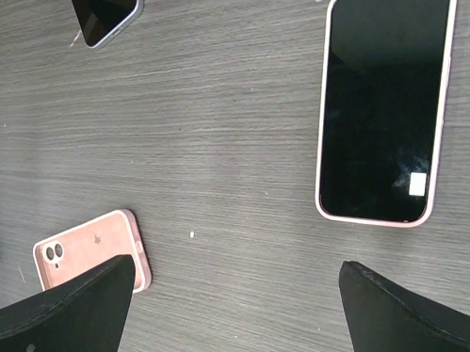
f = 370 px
- forward end effector travel left to the pink phone case at (77, 249): 0.153 metres
- sideways alignment to the pink phone case at (77, 249): left 0.178 metres
- required lateral move for the dark phone at (387, 56): right
- the dark phone at (387, 56) range from camera: 0.228 metres
